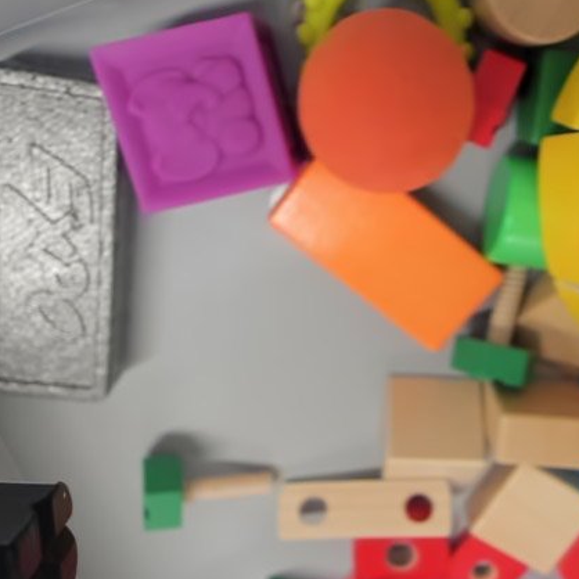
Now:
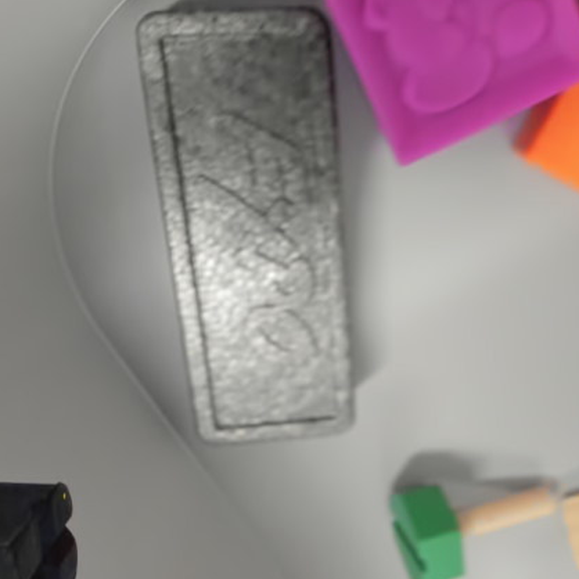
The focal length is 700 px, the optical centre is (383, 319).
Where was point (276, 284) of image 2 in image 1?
[57, 277]
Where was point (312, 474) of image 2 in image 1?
[81, 430]
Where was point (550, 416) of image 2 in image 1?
[280, 418]
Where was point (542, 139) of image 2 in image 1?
[278, 211]
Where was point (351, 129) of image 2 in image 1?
hidden
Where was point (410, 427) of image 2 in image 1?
[168, 407]
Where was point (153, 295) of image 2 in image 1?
out of view
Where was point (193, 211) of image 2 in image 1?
out of view
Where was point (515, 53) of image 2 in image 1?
[235, 153]
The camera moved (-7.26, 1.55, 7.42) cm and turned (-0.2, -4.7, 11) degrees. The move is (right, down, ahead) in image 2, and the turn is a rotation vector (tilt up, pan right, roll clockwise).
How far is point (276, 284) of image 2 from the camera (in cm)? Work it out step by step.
Same point in image 1: (57, 277)
Lens distortion: small
With the camera's turn undone = (57, 277) rotated by (0.2, 4.7, -11) degrees = (122, 332)
Disparity in x = 122 - 276 = -154 px
Pixels from centre = 122 - 383 = -261 px
Depth = (focal length · move right - pixels from centre · move ahead) / disparity = (700 · (-7.26) - (-261) · 7.42) / (-154) = (-5082 - (-1936.62)) / (-154) = -3145.38 / (-154) = 20.4 cm
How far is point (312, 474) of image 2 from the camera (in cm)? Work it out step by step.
Same point in image 1: (81, 430)
Lens distortion: small
With the camera's turn undone = (81, 430) rotated by (0.2, 4.7, -11) degrees = (172, 473)
Disparity in x = 172 - 312 = -140 px
Pixels from centre = 172 - 383 = -211 px
Depth = (focal length · move right - pixels from centre · move ahead) / disparity = (700 · (-7.26) - (-211) · 7.42) / (-140) = (-5082 - (-1565.62)) / (-140) = -3516.38 / (-140) = 25.1 cm
